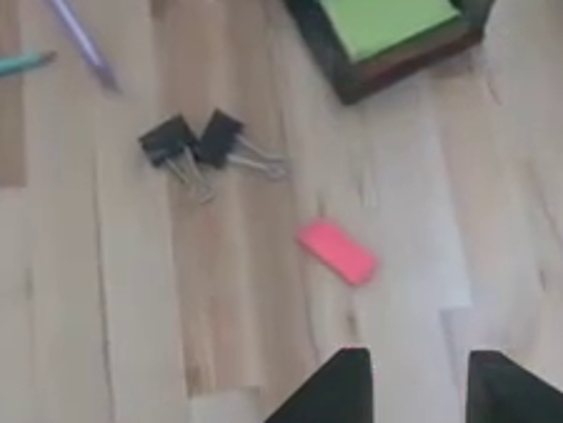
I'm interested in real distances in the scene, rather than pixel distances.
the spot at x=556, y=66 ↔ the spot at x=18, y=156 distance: 13.9 inches
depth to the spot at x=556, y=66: 20.6 inches
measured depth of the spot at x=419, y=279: 19.3 inches
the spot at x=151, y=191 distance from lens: 20.5 inches
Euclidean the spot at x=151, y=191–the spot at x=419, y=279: 7.0 inches
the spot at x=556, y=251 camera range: 19.2 inches
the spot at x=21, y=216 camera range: 20.5 inches
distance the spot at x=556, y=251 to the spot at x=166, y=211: 9.6 inches
